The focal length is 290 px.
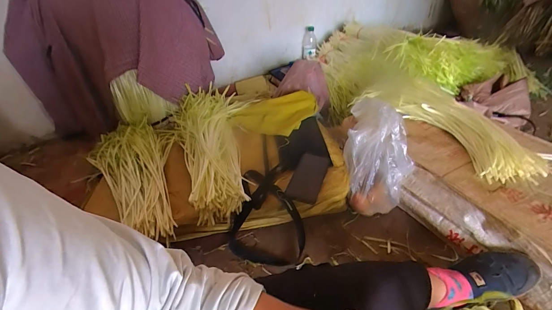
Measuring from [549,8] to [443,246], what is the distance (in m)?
1.35

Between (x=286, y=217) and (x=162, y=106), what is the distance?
591 mm

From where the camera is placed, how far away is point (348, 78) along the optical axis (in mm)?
1099

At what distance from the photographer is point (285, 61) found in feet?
5.09

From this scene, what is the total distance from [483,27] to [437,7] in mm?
280

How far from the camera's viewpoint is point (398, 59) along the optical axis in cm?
105.2

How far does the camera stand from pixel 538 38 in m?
1.34

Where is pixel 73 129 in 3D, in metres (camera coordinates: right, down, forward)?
(-0.749, -0.095, 1.068)

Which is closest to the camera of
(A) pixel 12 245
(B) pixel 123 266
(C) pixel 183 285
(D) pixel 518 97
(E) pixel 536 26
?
(A) pixel 12 245

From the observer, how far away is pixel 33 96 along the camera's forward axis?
1.03 metres

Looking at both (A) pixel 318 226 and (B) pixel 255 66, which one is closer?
(A) pixel 318 226

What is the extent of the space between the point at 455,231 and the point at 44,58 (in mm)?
1313

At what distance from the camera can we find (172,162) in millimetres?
791

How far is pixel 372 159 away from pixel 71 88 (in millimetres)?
1010

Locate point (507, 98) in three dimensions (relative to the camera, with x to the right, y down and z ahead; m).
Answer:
(0.800, -0.196, 0.998)

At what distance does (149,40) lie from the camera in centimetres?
100.3

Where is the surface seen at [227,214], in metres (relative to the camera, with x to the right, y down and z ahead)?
(-0.108, 0.133, 0.645)

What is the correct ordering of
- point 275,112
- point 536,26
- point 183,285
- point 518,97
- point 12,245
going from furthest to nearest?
point 536,26 → point 518,97 → point 275,112 → point 183,285 → point 12,245

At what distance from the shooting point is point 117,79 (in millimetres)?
911

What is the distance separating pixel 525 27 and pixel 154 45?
1659mm

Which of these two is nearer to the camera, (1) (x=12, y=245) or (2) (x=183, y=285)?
(1) (x=12, y=245)

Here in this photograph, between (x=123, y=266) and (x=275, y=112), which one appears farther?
(x=275, y=112)

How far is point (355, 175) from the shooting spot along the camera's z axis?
72.2cm
